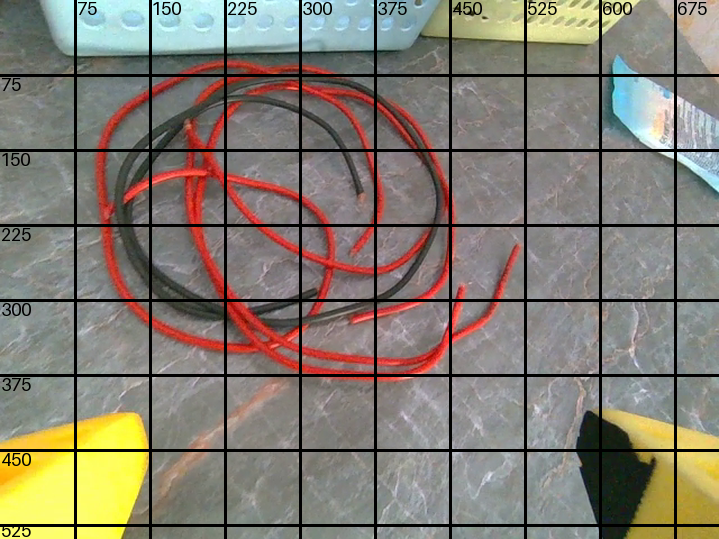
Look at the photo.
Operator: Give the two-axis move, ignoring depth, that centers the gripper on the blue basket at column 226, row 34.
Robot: 64 mm left; 82 mm up
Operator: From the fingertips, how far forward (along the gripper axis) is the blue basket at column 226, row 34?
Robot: 166 mm
